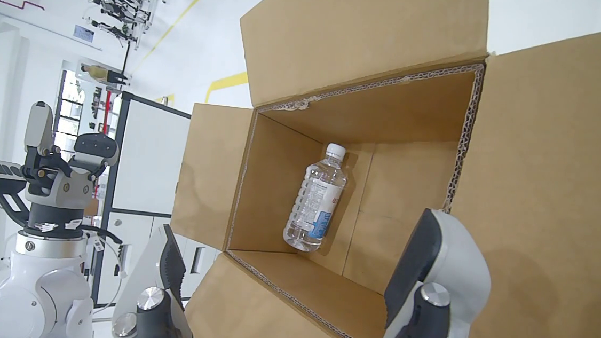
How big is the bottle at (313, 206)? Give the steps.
Real size ≈ 18.3 cm
Edge pixels: (296, 248), (338, 145)
Size in pixels = √((338 - 296)² + (248 - 145)²) = 111 px
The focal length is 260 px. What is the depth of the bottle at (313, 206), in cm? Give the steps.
Distance = focal length · real size / size in pixels = 260 · 18.3 / 111 = 42.9 cm
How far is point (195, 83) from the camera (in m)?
2.928
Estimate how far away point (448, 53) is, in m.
0.172
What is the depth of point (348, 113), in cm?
31.4
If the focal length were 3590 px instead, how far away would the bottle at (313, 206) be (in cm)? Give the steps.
Distance = focal length · real size / size in pixels = 3590 · 18.3 / 111 = 591.9 cm
